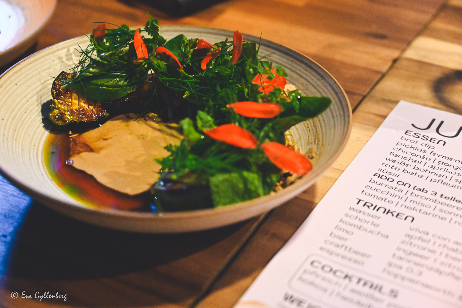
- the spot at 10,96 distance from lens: 0.327 m.
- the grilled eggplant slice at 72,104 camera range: 0.345 m.
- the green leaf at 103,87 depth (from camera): 0.349 m.
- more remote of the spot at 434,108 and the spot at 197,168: The spot at 434,108.
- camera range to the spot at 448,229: 0.279 m.
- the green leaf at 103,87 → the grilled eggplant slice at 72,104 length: 0.024 m.
